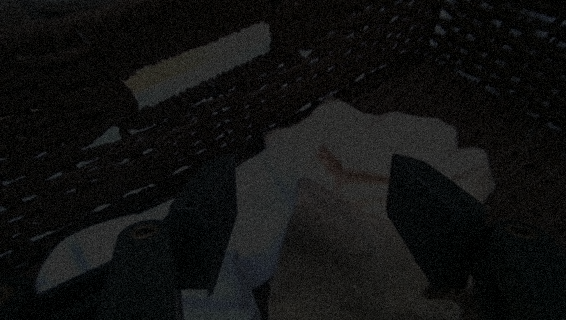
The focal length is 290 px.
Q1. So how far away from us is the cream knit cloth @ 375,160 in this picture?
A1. It's 16.3 centimetres away.

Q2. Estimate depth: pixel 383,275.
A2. It's about 12.3 centimetres away.

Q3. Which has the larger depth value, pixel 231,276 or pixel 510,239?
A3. Pixel 231,276 sits farther back.

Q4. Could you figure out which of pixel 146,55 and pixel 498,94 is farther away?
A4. Farther: pixel 498,94

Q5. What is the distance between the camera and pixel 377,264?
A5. It's roughly 11.9 centimetres from the lens.

